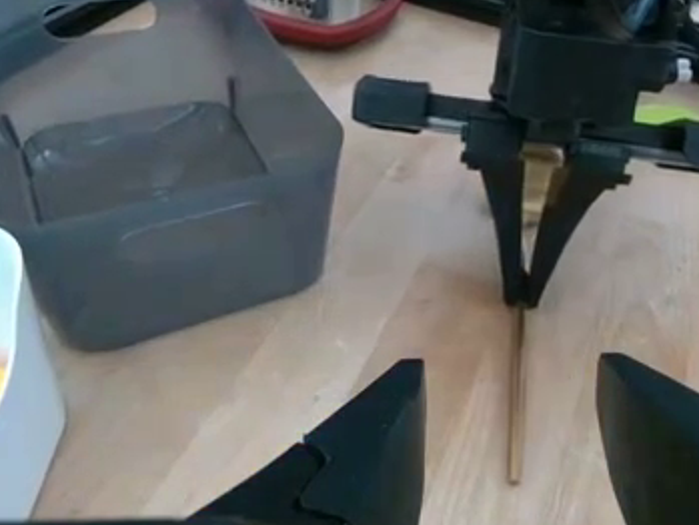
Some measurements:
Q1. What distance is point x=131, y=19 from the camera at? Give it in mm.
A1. 385

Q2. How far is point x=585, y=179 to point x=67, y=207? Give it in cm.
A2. 26.0

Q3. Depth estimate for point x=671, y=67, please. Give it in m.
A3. 0.230

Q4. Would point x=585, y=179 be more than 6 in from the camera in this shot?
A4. Yes.

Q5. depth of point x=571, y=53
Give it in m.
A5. 0.230

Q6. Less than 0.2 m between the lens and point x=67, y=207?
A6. No.

